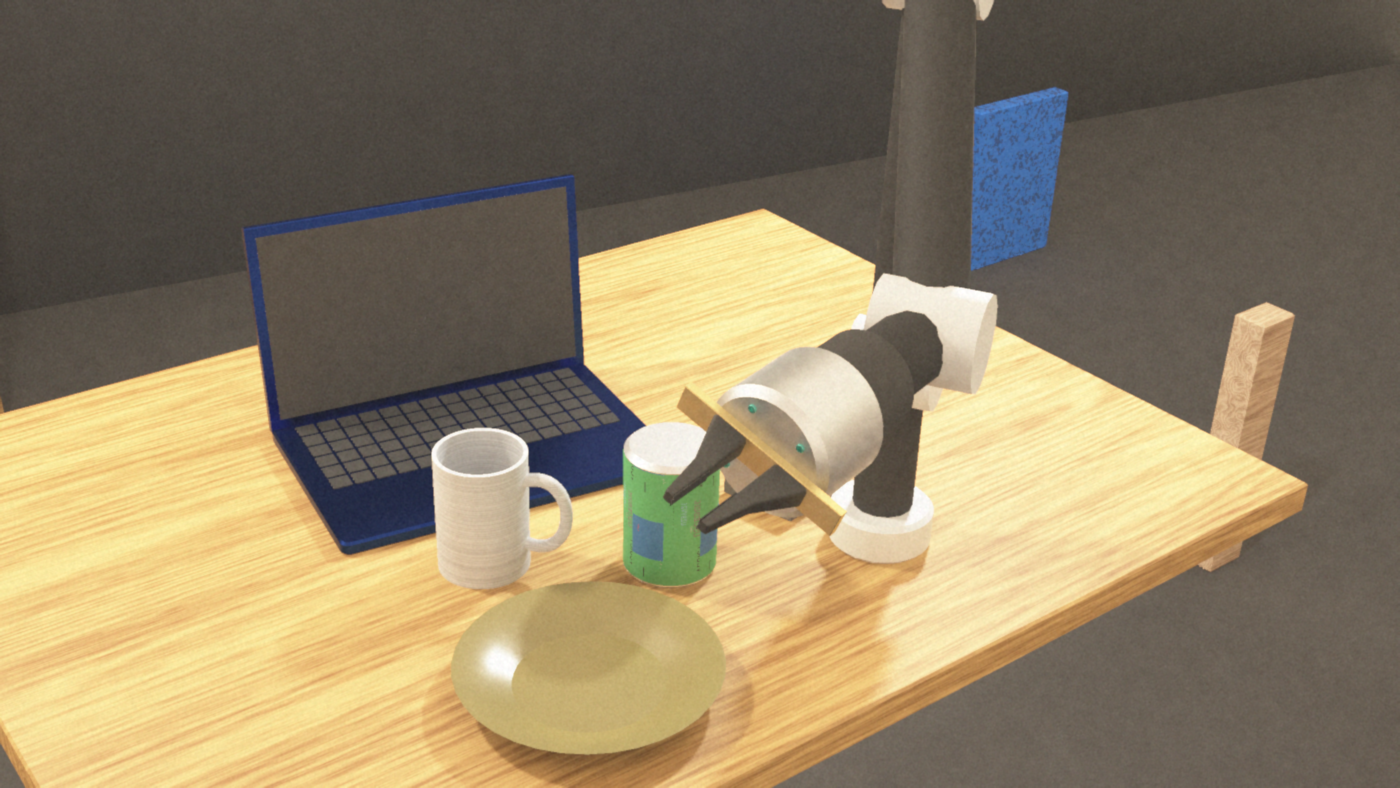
depth to the laptop at [428, 350]: 1.46 m
the laptop at [428, 350] to the spot at [627, 210] dist: 2.64 m
the plate at [588, 667] z-depth: 1.15 m
the mug at [488, 508] depth estimate: 1.20 m
the can at [657, 525] depth value: 1.22 m
